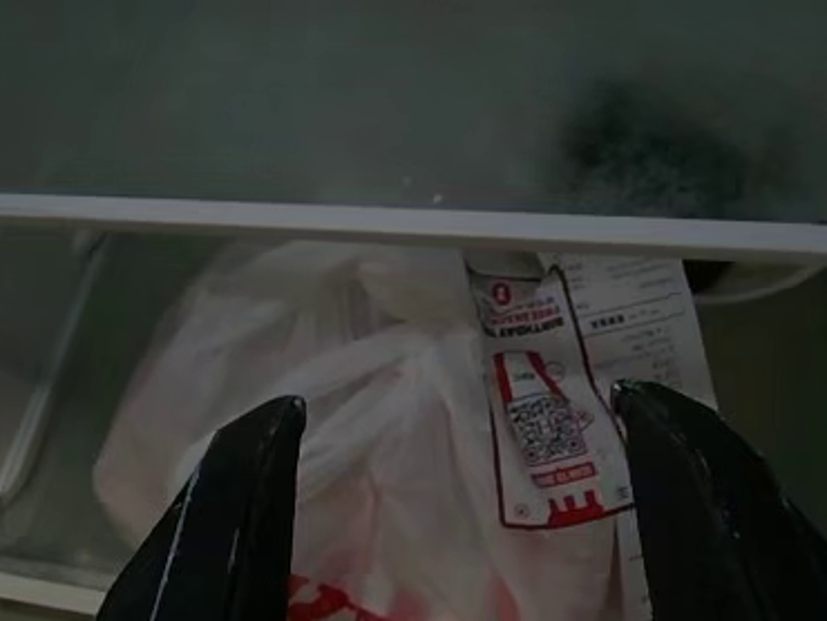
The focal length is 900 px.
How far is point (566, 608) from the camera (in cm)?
32.8
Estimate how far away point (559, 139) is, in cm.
27.6
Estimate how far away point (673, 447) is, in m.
0.093
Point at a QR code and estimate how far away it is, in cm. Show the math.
Pixel: (544, 421)
Edge pixels: (538, 395), (556, 460)
Size in the image = sqrt((556 - 538)^2 + (460 - 395)^2) = 67 px
True size ≈ 2.5 cm
Depth = focal length * true size / size in the image = 900 * 2.5 / 67 = 33.6 cm
